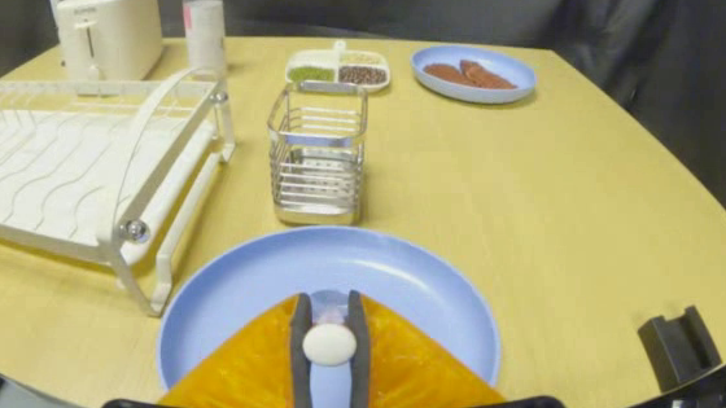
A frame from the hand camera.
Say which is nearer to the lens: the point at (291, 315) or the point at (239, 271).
point at (291, 315)
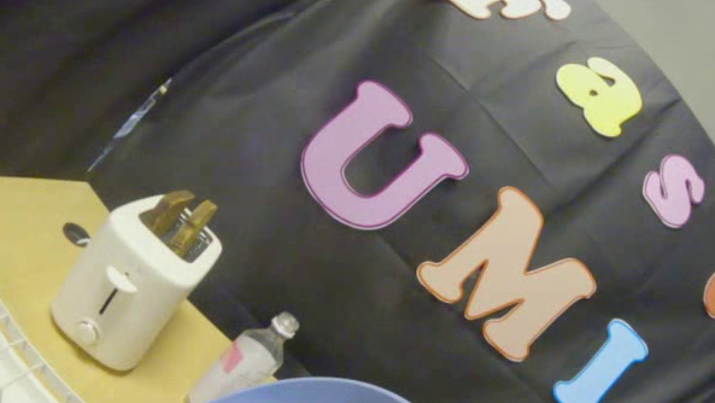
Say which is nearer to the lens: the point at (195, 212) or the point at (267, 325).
point at (195, 212)
